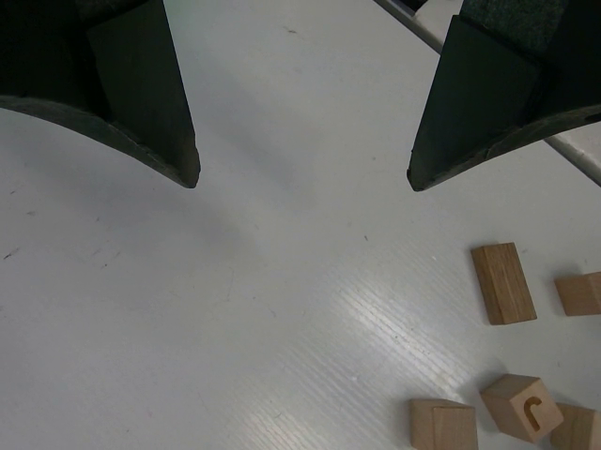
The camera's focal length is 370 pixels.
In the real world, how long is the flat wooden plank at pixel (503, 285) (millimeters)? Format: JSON {"result_mm": 58}
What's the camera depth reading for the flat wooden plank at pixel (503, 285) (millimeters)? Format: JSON {"result_mm": 273}
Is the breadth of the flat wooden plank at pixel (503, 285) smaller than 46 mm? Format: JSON {"result": true}
